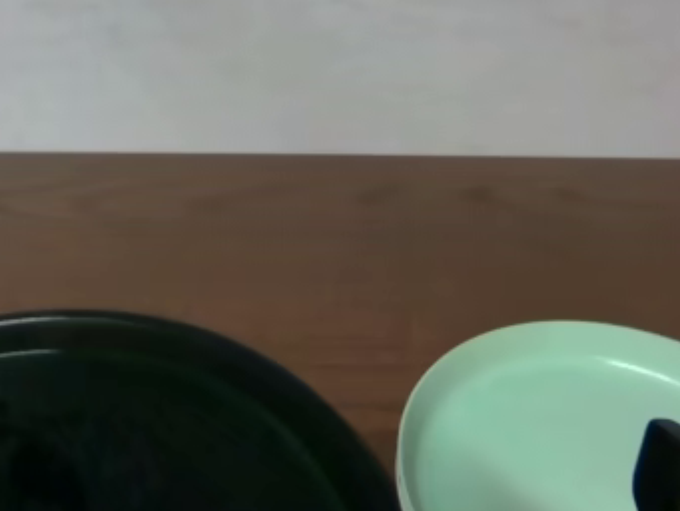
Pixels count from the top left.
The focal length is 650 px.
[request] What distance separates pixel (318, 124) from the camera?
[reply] I'd say 23.8in.
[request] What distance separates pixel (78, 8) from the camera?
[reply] I'd say 21.7in.
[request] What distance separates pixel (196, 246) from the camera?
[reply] I'd say 18.7in.
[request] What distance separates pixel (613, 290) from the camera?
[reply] I'd say 17.0in.
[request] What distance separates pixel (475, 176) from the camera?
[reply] I'd say 22.8in.
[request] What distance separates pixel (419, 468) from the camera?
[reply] I'd say 11.3in.
